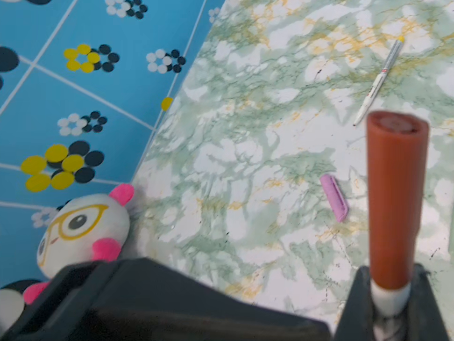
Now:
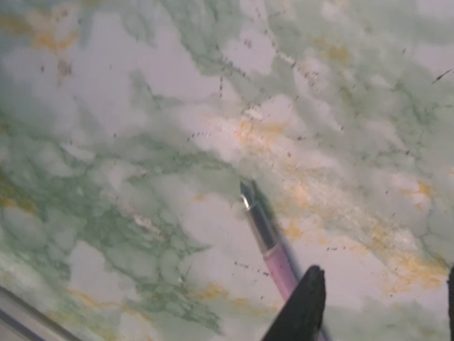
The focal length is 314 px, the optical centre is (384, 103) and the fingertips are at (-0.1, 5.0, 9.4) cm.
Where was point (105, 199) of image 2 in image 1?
out of view
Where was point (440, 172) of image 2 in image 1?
[450, 317]
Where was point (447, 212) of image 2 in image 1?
out of view
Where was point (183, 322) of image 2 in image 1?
out of view
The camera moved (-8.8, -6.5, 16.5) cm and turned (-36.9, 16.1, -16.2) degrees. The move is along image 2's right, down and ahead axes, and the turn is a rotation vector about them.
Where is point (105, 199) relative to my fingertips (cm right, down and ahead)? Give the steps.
Match in image 1: out of view, so can't triangulate
Estimated depth ~ 19.9 cm
Right of the camera ~ -17.9 cm
Down from the camera ~ 5.8 cm
From the fingertips = (right, down, depth) - fingertips = (-17.9, 5.8, 19.9) - (-0.1, 5.0, 9.4) = (-17.8, 0.8, 10.5) cm
Between the fingers? no
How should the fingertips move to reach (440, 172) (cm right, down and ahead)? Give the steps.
Match in image 1: (450, 317)
Lens distortion: small
With the camera's turn undone = (450, 317) rotated by (36.9, -16.1, 16.2) degrees = (330, 86)
Disparity in x = 330 - 440 = -110 px
Pixels from centre = 330 - 384 = -54 px
Depth = (focal length * move right - pixels from centre * move ahead) / disparity = (314 * (-8.8) - (-54) * 16.5) / (-110) = (-2763.2 - (-891)) / (-110) = -1872.2 / (-110) = 17.0 cm
Right of the camera ~ 3.0 cm
Down from the camera ~ 3.5 cm
From the fingertips = (right, down, depth) - fingertips = (3.0, 3.5, 17.0) - (-0.1, 5.0, 9.4) = (3.1, -1.5, 7.6) cm
Between the fingers? no
